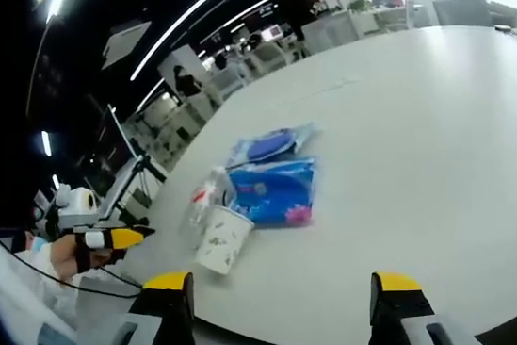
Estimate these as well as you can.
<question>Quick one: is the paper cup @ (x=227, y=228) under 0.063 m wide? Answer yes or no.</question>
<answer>yes</answer>
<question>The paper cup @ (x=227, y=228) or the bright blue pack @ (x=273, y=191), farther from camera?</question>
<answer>the bright blue pack</answer>
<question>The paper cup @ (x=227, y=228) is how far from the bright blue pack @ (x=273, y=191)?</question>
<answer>0.081 m</answer>
